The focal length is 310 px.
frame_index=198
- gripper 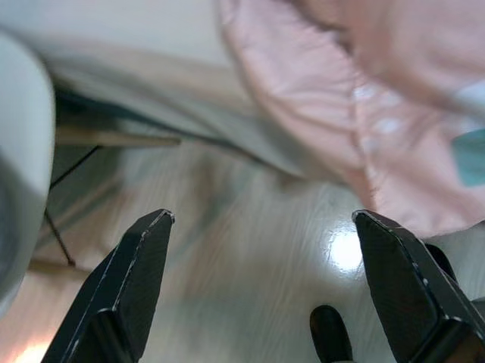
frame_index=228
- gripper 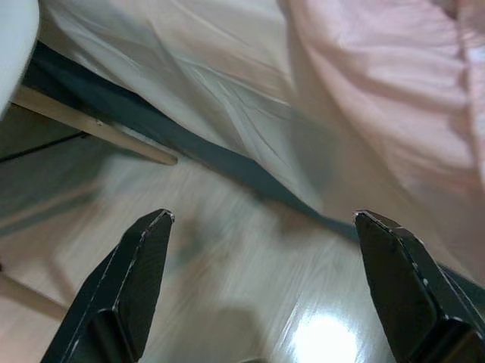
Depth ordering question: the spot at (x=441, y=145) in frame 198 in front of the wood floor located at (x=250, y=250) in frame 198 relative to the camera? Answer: Yes.
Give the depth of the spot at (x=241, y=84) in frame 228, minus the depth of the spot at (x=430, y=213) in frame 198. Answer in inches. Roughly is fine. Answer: 2
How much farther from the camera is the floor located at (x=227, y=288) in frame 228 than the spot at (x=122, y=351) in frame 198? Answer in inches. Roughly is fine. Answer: 17
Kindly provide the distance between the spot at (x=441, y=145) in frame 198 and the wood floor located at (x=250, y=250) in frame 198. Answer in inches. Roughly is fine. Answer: 19
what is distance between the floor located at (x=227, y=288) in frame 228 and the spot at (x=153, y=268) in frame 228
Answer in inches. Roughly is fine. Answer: 17
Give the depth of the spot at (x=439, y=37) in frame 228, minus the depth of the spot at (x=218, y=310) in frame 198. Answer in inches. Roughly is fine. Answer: -18
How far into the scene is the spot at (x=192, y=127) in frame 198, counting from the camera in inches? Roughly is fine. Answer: 15
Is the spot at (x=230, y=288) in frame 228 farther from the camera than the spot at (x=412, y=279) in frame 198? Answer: Yes.
